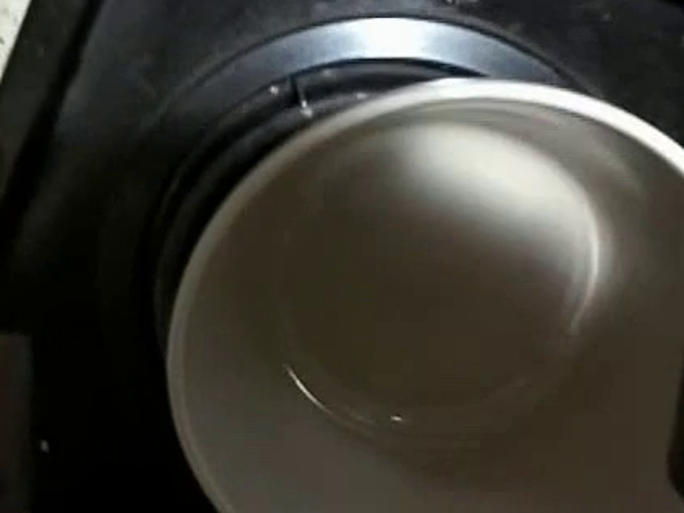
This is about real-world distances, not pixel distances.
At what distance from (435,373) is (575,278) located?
5.3 centimetres

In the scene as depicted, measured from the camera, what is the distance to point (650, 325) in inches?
14.31

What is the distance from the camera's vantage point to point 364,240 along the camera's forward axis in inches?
15.12

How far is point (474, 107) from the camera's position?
0.321 m

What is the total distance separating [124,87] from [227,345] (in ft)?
0.296

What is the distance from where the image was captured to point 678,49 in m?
0.391

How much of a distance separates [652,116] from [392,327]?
0.103 m

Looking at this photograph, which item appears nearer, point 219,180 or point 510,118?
point 510,118

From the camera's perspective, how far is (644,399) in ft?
1.187

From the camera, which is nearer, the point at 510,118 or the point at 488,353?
the point at 510,118

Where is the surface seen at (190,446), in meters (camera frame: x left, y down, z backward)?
(0.043, 0.054, -0.337)

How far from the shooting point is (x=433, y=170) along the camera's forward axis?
37.7 cm

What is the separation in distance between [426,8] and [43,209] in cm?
14.0

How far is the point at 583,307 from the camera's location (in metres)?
0.388

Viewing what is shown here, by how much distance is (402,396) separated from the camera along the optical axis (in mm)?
400

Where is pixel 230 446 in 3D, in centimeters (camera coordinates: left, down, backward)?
(3.3, 5.7, -35.8)

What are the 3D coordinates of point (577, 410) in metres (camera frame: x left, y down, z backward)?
(-0.069, 0.046, -0.380)

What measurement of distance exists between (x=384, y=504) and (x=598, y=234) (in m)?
0.103

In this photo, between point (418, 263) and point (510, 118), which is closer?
point (510, 118)

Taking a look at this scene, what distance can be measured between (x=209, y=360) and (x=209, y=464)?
0.031m

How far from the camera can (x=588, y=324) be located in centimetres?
38.7
